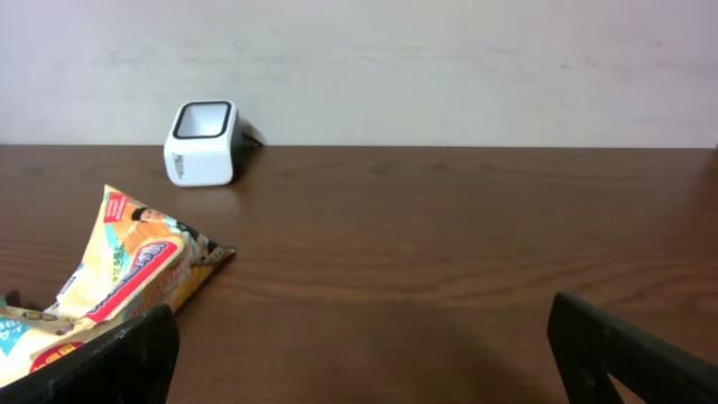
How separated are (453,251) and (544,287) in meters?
0.09

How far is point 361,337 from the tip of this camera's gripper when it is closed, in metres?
0.20

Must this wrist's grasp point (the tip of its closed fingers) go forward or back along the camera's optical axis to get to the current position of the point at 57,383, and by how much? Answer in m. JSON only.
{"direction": "back", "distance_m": 0.033}

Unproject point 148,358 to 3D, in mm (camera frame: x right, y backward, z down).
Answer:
(-46, -80, 35)

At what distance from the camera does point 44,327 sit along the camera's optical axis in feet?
0.79

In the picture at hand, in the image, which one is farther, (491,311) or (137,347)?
(491,311)

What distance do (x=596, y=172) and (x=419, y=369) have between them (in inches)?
16.51

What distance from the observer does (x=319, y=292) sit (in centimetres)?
32.7

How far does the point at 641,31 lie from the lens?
496mm

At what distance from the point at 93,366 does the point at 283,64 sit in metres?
0.53

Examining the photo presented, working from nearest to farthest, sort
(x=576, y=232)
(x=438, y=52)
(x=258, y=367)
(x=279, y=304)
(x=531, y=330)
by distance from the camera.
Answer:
1. (x=258, y=367)
2. (x=531, y=330)
3. (x=279, y=304)
4. (x=576, y=232)
5. (x=438, y=52)

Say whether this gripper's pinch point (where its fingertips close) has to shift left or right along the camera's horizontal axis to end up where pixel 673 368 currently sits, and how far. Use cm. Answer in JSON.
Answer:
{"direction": "right", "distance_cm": 5.2}

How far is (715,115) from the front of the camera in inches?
21.54

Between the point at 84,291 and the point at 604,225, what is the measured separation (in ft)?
1.68

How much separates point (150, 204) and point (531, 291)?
0.44 metres

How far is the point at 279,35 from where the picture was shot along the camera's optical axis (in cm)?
52.2

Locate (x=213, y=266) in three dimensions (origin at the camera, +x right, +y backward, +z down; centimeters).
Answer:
(-13.6, -34.7, 6.3)

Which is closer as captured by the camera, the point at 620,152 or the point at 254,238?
the point at 254,238

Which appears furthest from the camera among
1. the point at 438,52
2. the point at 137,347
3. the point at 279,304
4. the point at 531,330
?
the point at 438,52

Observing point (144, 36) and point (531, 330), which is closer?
point (531, 330)

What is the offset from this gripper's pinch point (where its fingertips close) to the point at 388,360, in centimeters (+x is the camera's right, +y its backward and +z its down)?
(2.4, -17.2, 8.3)

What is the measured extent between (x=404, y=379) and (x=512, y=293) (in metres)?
0.13

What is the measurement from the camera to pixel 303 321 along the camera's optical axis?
0.985 ft

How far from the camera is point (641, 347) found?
0.213 feet

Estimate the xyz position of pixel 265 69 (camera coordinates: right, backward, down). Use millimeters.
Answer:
(-136, -548, -198)

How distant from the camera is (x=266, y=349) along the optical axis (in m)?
0.28

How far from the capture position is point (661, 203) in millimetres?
440
